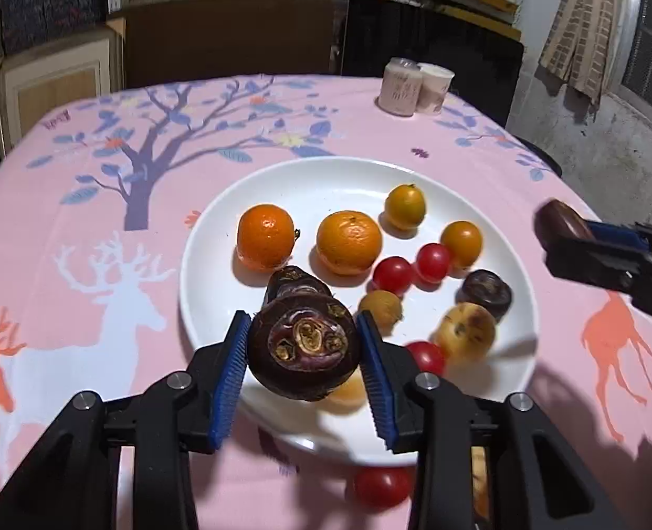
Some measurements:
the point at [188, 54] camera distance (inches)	37.5
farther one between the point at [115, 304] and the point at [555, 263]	point at [115, 304]
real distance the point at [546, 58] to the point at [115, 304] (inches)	71.7
